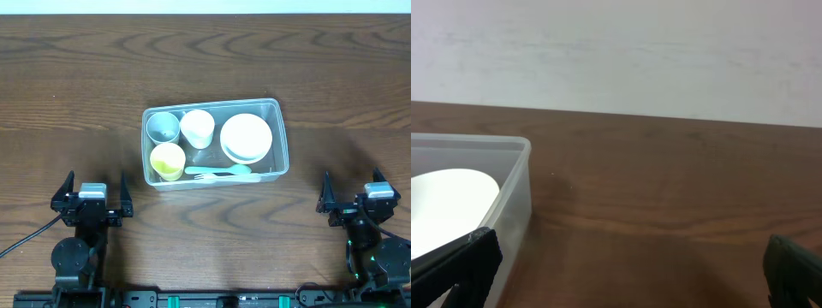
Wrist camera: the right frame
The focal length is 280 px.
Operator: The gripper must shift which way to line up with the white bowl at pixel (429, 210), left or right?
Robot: left
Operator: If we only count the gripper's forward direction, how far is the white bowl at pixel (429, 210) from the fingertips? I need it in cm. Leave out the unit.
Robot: 15.4
